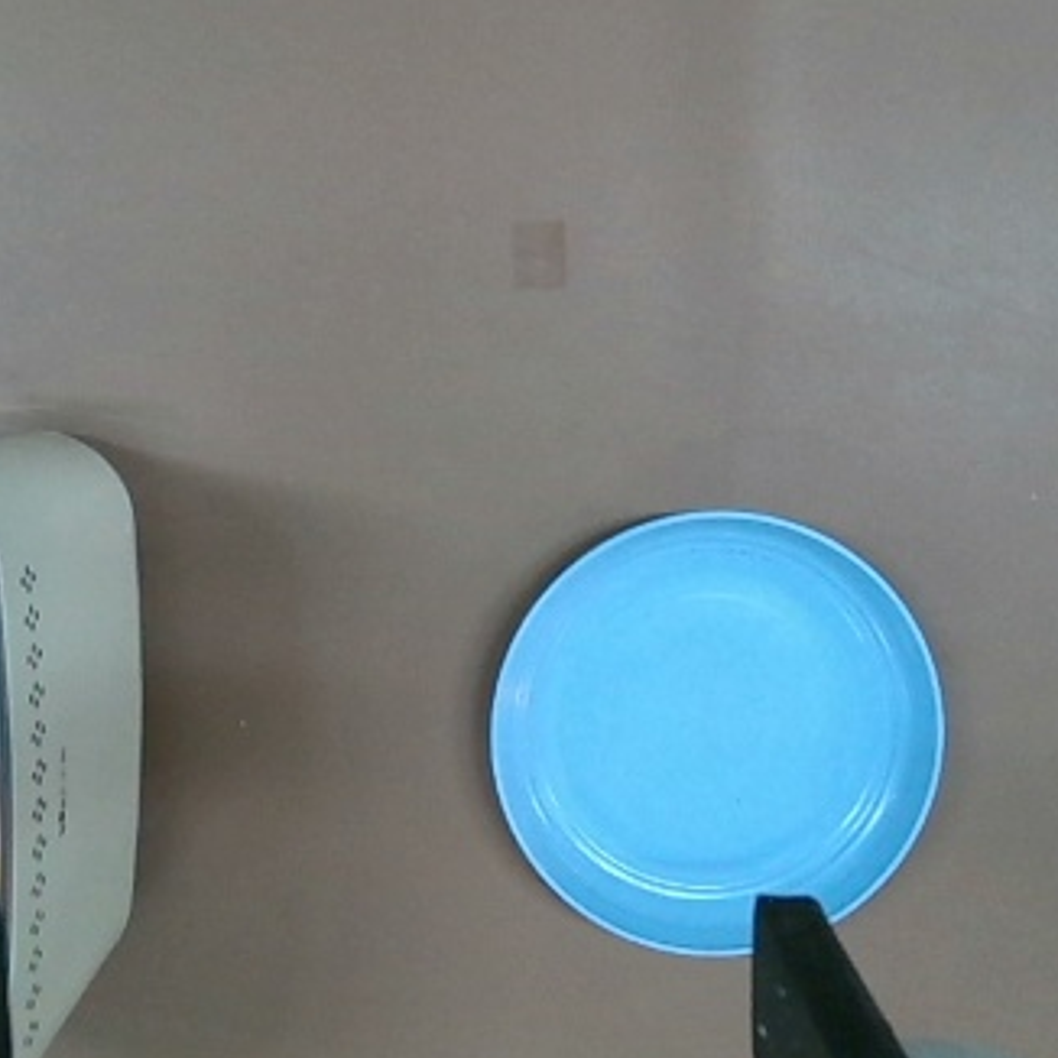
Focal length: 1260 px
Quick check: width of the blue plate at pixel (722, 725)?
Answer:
Probably around 199 mm.
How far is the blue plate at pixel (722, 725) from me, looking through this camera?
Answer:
The camera is 568 mm from the blue plate at pixel (722, 725).
